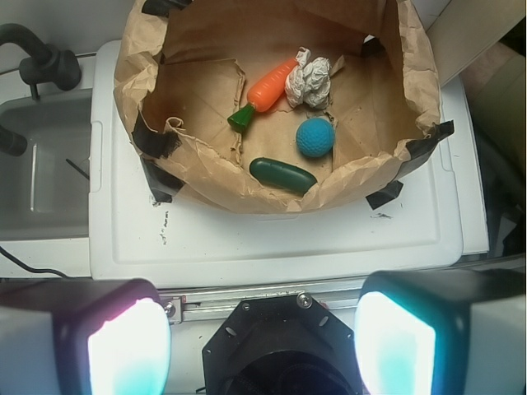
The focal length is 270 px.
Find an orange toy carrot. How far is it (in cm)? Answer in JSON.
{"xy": [268, 90], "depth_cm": 28.0}
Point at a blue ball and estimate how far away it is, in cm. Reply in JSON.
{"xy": [315, 137], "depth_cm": 26.9}
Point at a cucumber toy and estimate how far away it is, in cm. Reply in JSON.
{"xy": [282, 174], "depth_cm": 27.6}
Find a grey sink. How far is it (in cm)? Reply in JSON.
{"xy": [41, 173], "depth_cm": 41.1}
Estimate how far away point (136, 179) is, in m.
0.304
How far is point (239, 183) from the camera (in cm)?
16.9
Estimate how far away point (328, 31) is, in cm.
28.5
